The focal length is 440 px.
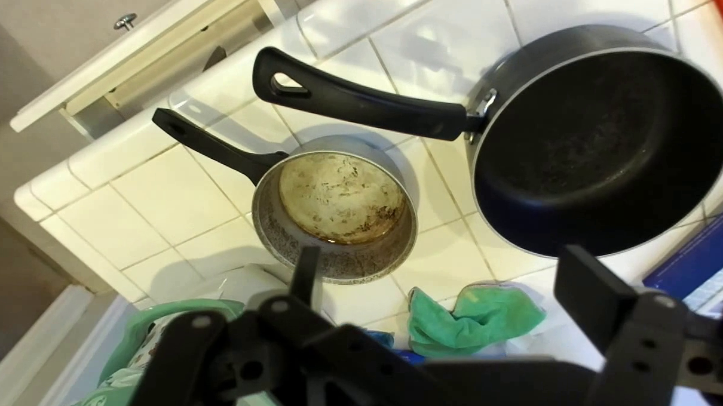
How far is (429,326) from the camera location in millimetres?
558

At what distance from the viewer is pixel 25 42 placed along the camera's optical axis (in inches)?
56.03

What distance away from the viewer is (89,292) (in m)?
1.97

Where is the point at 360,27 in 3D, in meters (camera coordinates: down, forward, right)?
(-0.152, 0.380, -0.001)

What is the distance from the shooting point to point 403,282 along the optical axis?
0.55m

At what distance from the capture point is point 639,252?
0.49 metres

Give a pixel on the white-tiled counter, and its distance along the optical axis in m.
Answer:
(453, 252), 0.518 m

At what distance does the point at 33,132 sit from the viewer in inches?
63.50

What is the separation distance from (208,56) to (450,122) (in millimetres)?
368

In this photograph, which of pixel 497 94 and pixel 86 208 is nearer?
pixel 497 94

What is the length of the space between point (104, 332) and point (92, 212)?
135.7 centimetres

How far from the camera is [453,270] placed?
1.755 ft

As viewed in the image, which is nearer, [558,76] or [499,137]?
[558,76]

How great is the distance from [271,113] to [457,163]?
19.4cm

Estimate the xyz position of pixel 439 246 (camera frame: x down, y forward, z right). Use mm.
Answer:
(51, 515, 92)

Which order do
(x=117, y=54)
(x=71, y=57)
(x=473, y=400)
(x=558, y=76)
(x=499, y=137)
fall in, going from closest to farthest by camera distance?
(x=473, y=400), (x=558, y=76), (x=499, y=137), (x=117, y=54), (x=71, y=57)

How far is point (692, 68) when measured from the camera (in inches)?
12.00

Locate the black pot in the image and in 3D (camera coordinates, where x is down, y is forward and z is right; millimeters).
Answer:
(596, 151), at (-49, 423, 226)

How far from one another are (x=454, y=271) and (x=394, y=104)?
289mm
